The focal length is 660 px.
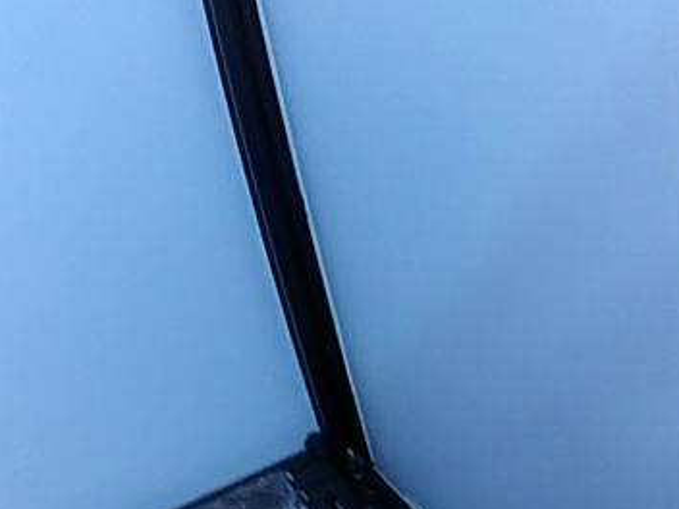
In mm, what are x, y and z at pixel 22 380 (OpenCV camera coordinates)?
(-236, 88, 445)

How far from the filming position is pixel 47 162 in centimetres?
42.4

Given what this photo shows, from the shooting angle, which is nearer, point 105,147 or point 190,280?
point 105,147

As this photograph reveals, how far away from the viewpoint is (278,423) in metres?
0.544

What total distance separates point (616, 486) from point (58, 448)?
1.326 feet

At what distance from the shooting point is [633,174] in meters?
0.185

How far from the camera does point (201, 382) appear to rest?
0.507 m

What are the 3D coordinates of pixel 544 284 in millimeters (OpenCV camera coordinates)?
(79, 11, 247)

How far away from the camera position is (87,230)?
0.446 m

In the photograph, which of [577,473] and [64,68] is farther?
[64,68]

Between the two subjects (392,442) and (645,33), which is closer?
(645,33)

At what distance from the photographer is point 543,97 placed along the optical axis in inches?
8.36

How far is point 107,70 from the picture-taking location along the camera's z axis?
1.403 feet

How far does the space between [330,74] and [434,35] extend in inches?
4.70

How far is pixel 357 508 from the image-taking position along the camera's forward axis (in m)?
0.458

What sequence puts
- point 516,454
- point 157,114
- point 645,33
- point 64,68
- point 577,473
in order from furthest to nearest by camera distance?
point 157,114 → point 64,68 → point 516,454 → point 577,473 → point 645,33

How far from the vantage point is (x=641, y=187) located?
18.3 centimetres

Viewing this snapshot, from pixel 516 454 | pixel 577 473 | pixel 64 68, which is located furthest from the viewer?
pixel 64 68

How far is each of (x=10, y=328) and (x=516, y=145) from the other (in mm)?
372

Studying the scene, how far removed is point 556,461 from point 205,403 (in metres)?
0.312

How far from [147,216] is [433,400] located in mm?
237

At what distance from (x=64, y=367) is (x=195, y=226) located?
0.143 m

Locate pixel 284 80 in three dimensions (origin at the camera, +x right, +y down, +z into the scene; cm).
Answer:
(-3.8, -11.8, 43.9)
